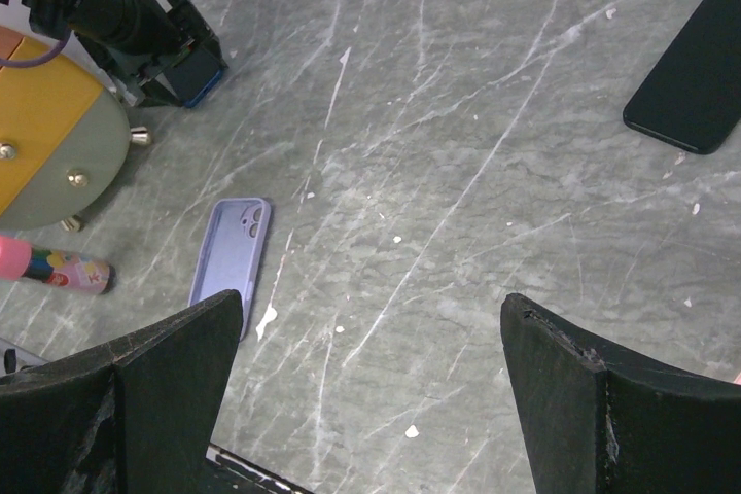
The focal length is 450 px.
Compute the distance along the gripper's forward axis from the finger tips to the phone at (738, 36). Give it in millimeters. Leave out the unit.
249
Could you work out how far sideways the hand needs to shift to line up with the phone at (738, 36)? Give it in millimeters. Leave out the unit. Count right as positive.
265
